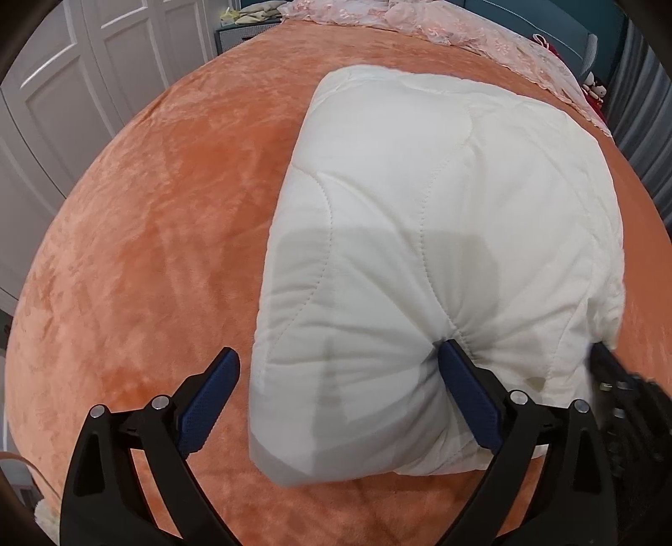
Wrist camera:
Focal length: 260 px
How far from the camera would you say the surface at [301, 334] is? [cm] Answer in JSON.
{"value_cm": 8.9}

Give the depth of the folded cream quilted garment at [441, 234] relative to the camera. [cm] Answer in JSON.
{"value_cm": 9.7}

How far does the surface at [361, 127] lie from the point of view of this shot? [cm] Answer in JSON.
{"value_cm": 11.0}

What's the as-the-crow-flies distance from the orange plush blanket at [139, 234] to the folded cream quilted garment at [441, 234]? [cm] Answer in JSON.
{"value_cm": 23.8}

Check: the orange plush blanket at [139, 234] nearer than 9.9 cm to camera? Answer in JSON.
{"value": false}

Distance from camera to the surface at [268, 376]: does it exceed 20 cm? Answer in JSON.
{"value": false}

